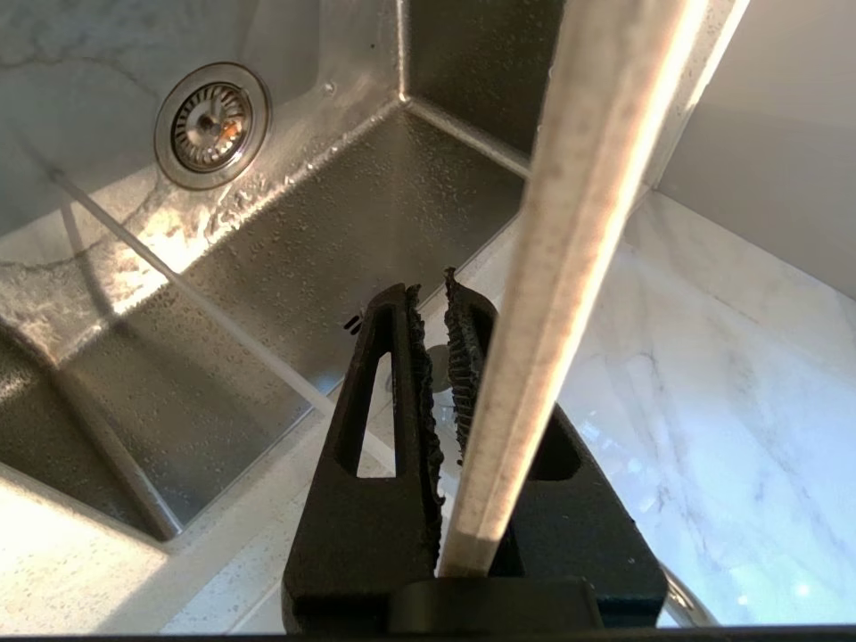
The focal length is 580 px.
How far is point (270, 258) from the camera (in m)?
0.573
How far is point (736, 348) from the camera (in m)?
0.618
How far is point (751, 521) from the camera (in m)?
0.526
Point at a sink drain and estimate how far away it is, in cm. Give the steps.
Location: (211, 126)
Endpoints: (172, 179), (250, 72)
Apparent size = √((250 − 172)² + (179 − 72)²) = 132 px
Physical size ≈ 11.5 cm
Depth = focal length × physical size ÷ apparent size = 580 × 11.5 ÷ 132 = 50.5 cm
